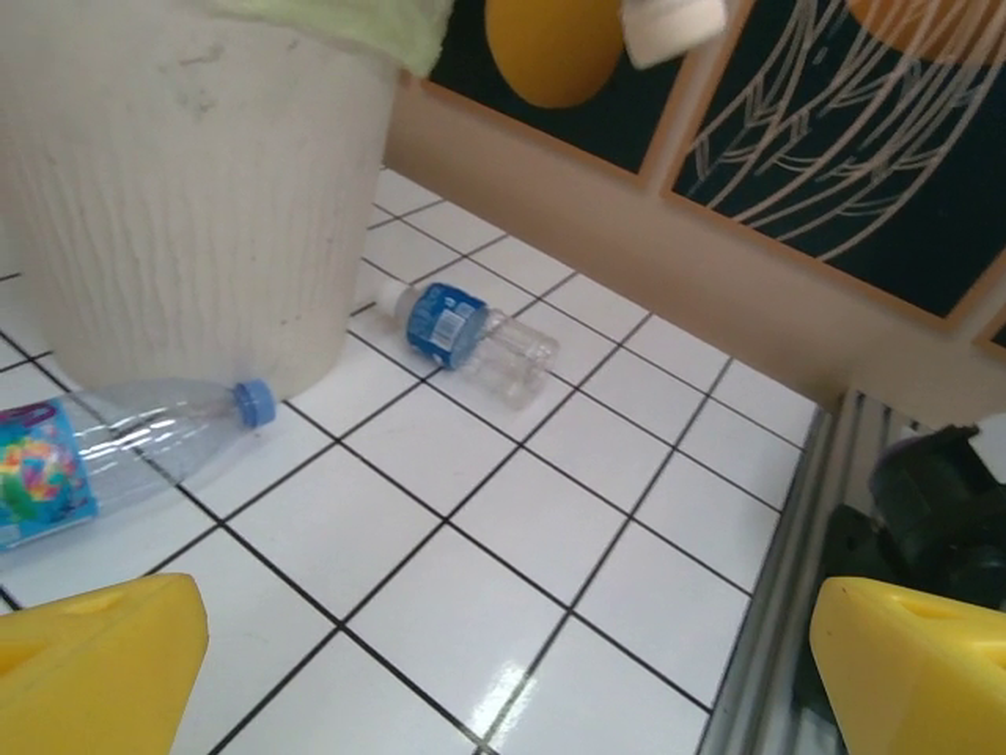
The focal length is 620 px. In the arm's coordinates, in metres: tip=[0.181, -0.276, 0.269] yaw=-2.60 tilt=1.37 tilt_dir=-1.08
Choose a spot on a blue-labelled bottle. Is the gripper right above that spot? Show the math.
Blue-labelled bottle: at (464, 327)
Spot straight below the gripper: below the picture
Gap right in the picture: about 0.017 m
Gap up in the picture: about 0.370 m
Picture right, in the arm's axes = (cos(yaw), sin(yaw)) = (cos(-2.60), sin(-2.60)) = (-0.857, -0.516)
Picture up, in the arm's axes = (-sin(yaw), cos(yaw)) = (0.516, -0.857)
Move = gap right * picture right + gap up * picture up = 0.017 * (-0.857, -0.516) + 0.370 * (0.516, -0.857) = (0.176, -0.326) m
New position = tip + move = (0.181, -0.276) + (0.176, -0.326) = (0.357, -0.602) m
Length of the move = sqrt(0.176^2 + (-0.326)^2) = 0.370 m
Lined up (within 0.02 m)? 0.370 >= 0.02, so no
